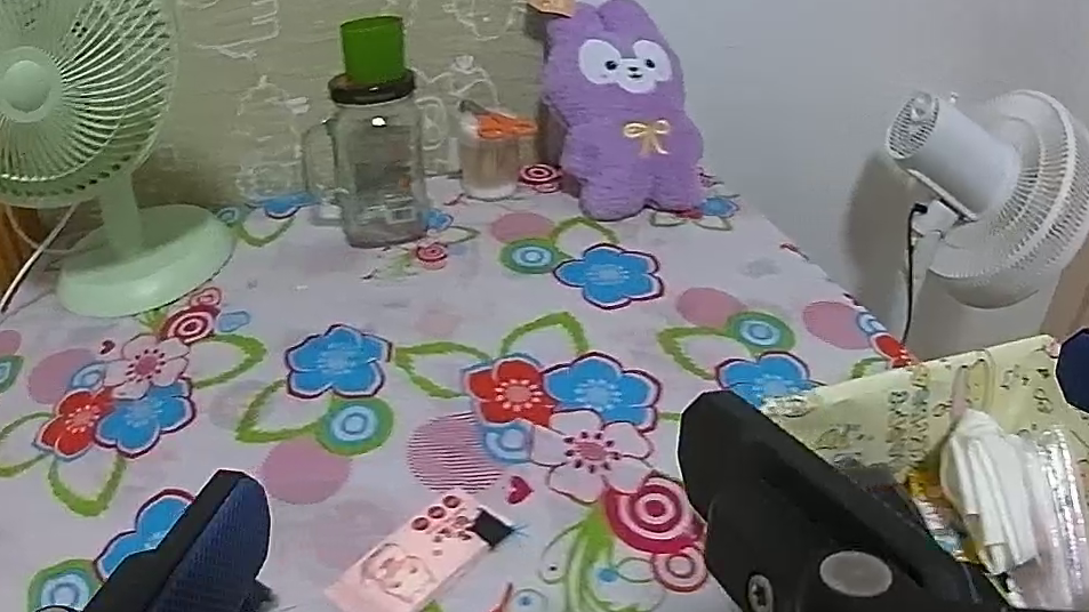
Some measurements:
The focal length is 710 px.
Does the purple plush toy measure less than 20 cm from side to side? Yes
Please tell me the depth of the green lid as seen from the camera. 50.9 cm
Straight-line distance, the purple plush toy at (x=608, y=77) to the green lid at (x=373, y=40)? 21.6 cm
